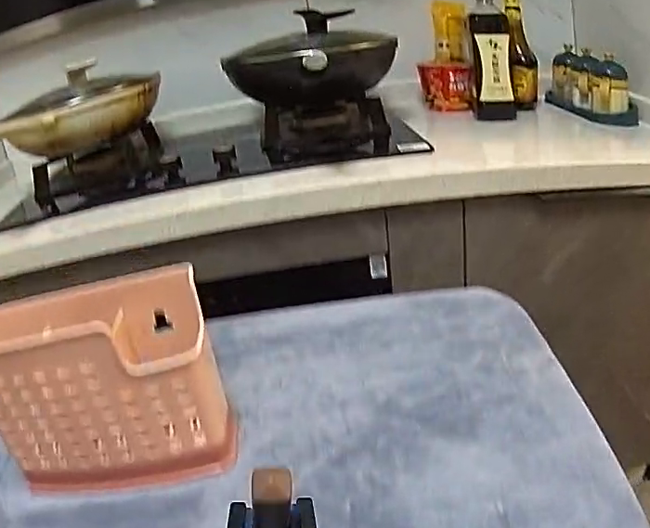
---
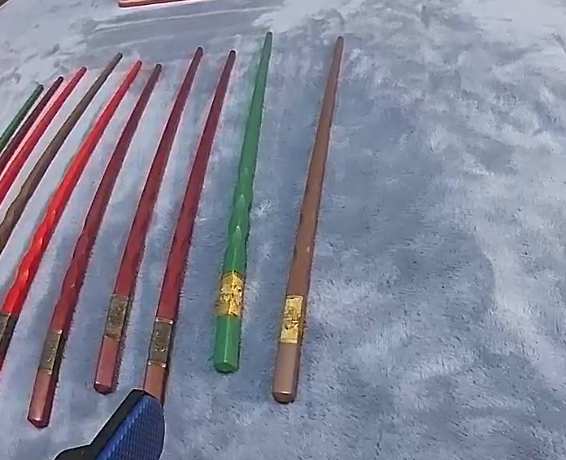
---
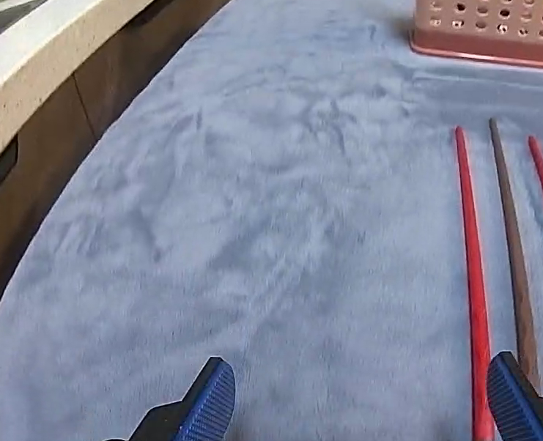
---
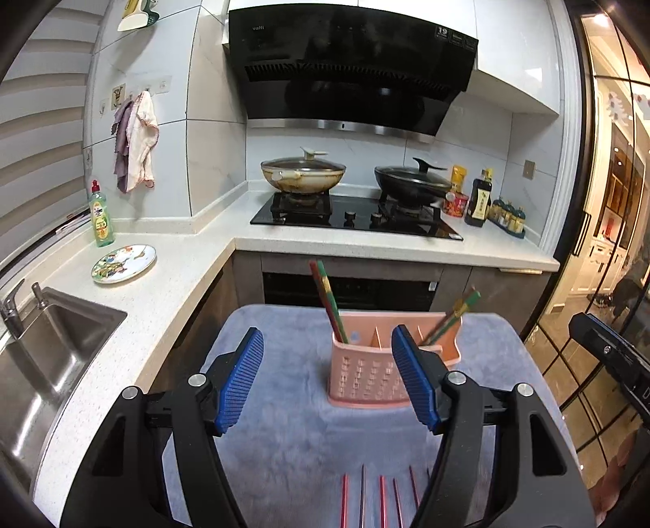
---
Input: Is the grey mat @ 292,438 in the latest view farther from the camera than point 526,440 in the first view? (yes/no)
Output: No
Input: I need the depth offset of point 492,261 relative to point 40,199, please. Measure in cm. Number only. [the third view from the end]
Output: -6.4
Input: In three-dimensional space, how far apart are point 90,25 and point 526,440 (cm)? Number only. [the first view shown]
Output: 125.8
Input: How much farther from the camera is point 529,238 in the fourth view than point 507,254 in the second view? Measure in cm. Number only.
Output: 75.4
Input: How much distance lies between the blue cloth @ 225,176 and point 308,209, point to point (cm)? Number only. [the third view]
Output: 5.9
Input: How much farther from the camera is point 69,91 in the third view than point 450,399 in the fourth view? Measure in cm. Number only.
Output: 30.7
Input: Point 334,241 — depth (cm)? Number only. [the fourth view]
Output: 71.9
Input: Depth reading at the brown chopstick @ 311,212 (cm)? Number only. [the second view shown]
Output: 21.4
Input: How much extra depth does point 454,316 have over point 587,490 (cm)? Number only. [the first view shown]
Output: 22.0
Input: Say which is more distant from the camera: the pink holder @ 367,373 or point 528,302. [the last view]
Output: point 528,302
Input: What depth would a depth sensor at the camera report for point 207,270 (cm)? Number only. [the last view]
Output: 53.7
